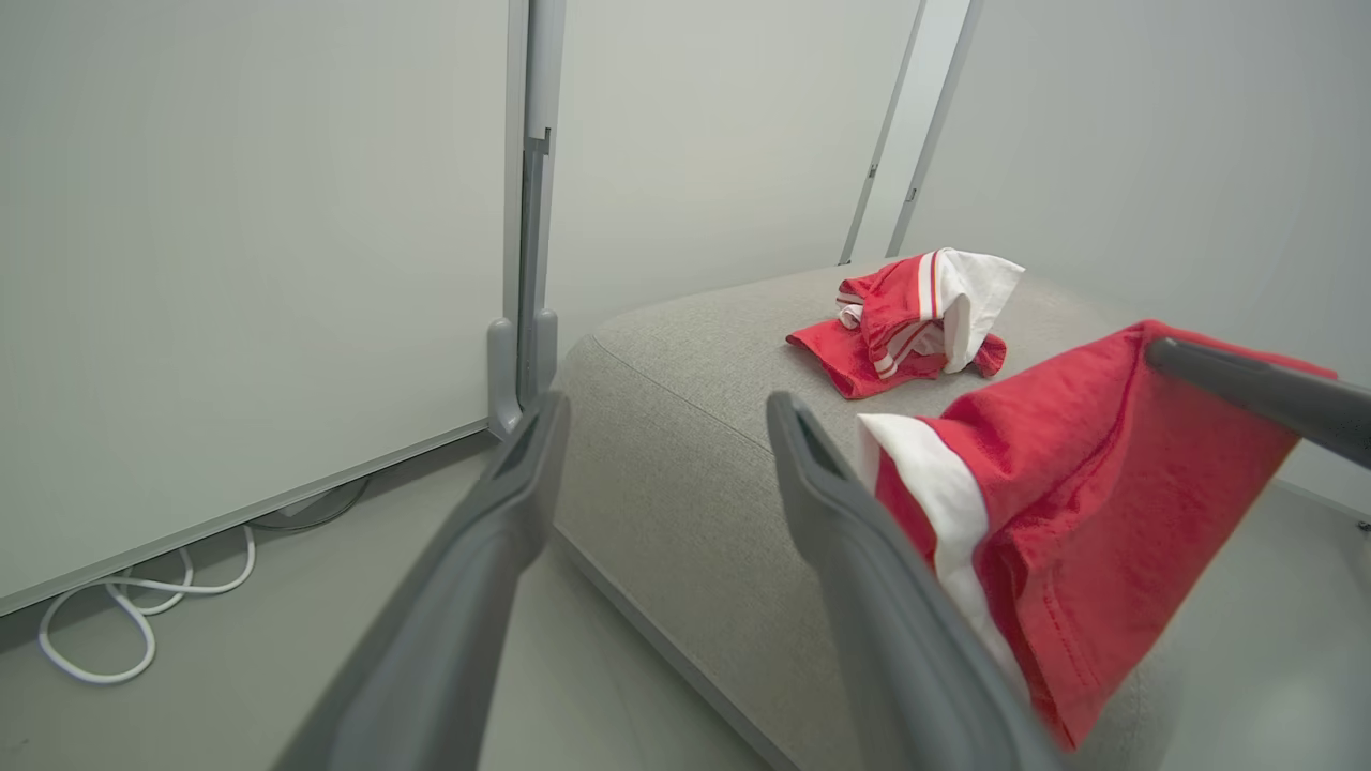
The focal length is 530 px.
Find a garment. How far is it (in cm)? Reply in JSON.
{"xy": [906, 333], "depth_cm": 43.7}
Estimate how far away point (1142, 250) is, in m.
1.054
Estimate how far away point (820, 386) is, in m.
0.443
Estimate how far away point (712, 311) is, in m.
0.579
